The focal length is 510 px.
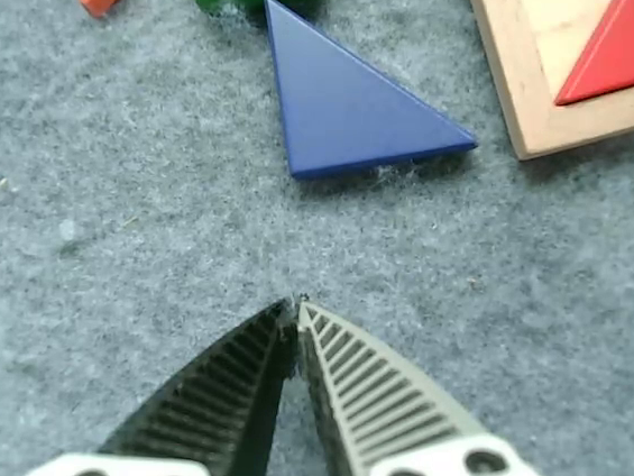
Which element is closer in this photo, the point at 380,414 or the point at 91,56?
the point at 380,414

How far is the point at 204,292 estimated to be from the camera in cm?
13.8

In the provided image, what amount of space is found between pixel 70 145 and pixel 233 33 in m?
0.056

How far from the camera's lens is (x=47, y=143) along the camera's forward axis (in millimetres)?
145

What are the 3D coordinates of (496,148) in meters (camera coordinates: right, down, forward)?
(0.047, -0.023, 0.132)

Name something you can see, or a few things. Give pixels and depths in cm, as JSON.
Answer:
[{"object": "blue triangle", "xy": [348, 107], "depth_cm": 12.6}]

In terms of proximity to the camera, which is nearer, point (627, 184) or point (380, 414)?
point (380, 414)

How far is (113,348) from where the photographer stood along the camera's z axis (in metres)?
0.140

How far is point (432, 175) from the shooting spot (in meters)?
0.133

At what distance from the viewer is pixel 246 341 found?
11.3cm

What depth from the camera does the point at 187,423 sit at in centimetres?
8.9

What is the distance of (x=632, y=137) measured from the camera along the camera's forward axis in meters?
0.128

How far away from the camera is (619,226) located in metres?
0.127

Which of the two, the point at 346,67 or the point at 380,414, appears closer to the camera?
the point at 380,414

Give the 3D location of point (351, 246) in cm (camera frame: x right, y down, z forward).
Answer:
(0.9, 0.2, 13.4)

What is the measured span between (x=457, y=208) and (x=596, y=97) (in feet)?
0.136

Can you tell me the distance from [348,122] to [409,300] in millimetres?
48

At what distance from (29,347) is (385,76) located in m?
0.121
